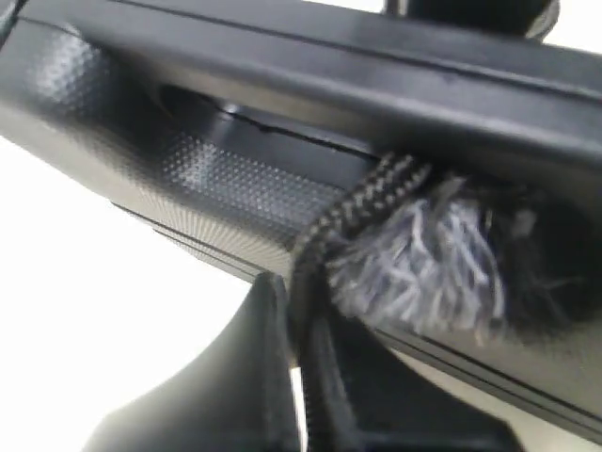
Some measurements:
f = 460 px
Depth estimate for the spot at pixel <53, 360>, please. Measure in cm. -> about 33.7 cm
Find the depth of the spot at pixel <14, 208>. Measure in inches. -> about 16.6 in
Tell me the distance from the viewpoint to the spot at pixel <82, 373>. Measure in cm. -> about 32.6 cm
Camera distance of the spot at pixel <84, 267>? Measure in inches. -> about 14.6 in
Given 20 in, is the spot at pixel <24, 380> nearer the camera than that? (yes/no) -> yes
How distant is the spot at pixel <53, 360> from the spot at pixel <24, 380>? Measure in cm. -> about 2.4 cm
